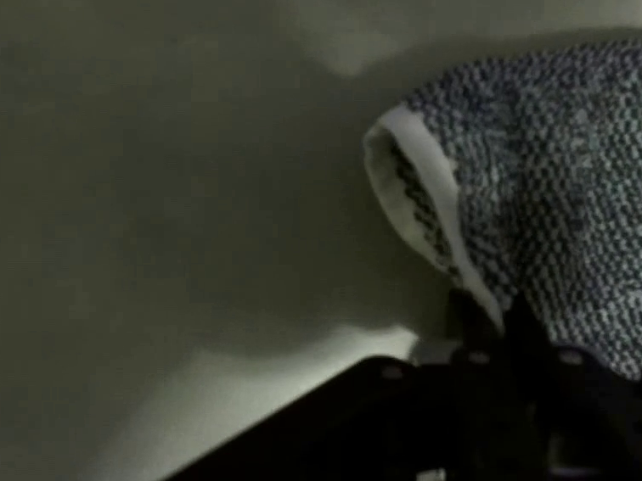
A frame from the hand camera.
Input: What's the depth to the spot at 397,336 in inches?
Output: approximately 6.8 inches
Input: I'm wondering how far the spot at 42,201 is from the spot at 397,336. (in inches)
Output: approximately 3.8 inches
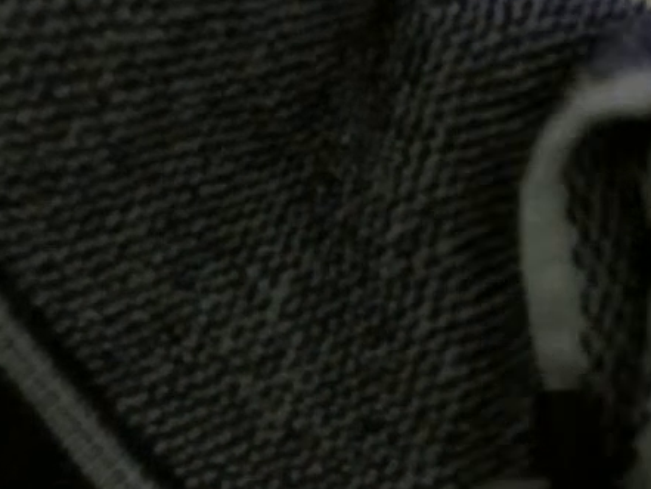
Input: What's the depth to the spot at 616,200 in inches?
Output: approximately 6.0 inches
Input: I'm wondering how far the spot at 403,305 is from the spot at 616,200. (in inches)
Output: approximately 1.5 inches
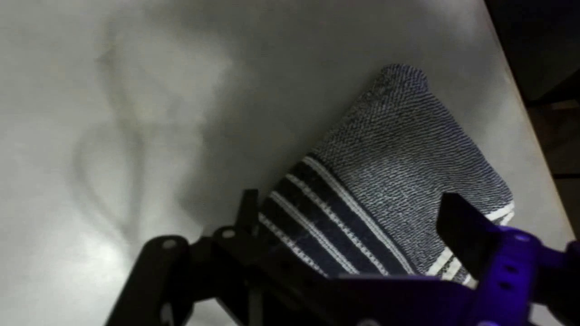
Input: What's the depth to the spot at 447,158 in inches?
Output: approximately 12.1 inches
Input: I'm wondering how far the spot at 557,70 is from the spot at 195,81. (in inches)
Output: approximately 18.1 inches
